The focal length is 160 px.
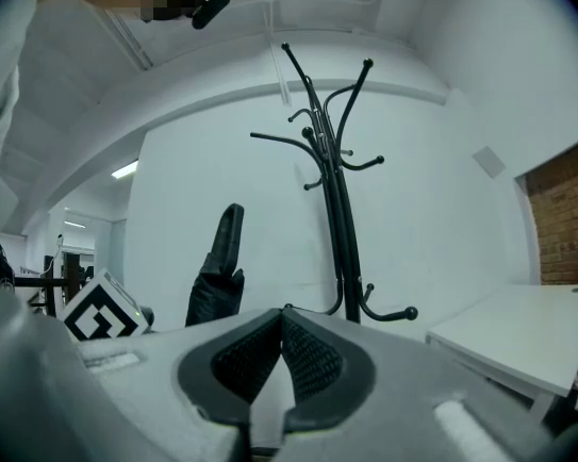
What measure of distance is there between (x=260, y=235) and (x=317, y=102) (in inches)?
21.29

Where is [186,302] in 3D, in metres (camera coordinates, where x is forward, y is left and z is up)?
(0.642, 0.476, -0.343)

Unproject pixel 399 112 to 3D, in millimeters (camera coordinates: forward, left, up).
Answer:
(794, -740, 773)

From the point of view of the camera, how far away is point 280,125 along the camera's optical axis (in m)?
0.793

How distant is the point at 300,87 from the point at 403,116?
0.712 metres

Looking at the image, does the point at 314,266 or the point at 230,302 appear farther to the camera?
the point at 314,266

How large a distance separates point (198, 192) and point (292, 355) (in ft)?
2.816

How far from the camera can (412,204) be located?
0.670 metres

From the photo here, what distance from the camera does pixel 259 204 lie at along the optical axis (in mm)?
703

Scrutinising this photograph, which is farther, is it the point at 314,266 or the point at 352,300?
the point at 314,266

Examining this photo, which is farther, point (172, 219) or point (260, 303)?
point (172, 219)

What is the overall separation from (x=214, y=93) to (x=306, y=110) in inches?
35.25

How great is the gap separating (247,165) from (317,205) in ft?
1.326

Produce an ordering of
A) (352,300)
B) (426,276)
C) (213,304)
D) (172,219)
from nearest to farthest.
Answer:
1. (213,304)
2. (352,300)
3. (426,276)
4. (172,219)

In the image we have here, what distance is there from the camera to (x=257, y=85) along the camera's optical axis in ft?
2.758

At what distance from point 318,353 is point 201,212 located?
80.5 cm

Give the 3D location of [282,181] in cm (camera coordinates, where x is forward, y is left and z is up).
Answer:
(71.6, 2.9, 22.7)

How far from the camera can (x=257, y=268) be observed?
64.8cm

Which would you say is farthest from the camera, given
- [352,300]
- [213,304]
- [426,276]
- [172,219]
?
[172,219]

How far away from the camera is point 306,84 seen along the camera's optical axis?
1.372 feet

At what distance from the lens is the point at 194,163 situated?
79.4 cm

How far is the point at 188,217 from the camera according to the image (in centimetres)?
72.5

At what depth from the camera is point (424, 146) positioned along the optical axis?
0.732 metres
